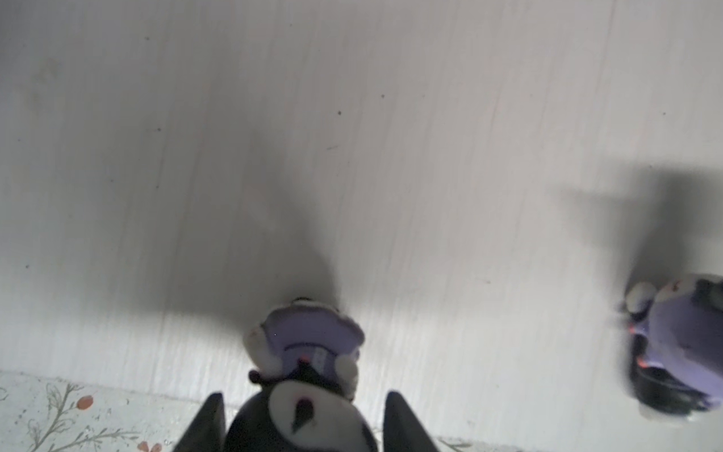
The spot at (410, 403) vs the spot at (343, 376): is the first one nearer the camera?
No
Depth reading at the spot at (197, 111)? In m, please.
The depth of the spot at (197, 111) is 0.108 m.
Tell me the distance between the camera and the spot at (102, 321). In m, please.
The spot at (102, 321) is at a depth of 0.108 m.
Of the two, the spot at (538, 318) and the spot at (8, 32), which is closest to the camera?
Of the spot at (538, 318) and the spot at (8, 32), the camera is closer to the spot at (8, 32).
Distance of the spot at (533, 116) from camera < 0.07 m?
No
